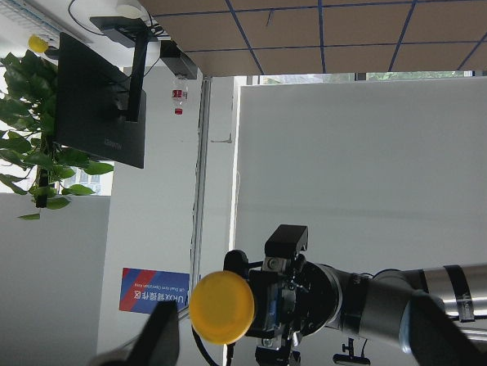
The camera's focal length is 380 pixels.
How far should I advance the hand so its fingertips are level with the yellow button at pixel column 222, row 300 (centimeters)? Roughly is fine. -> 19
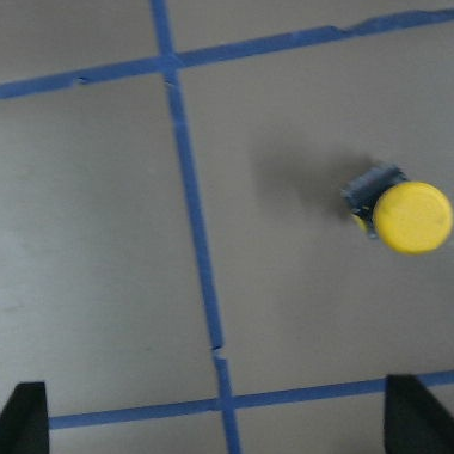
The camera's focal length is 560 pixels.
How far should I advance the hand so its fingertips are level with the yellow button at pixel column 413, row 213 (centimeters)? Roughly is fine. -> 13
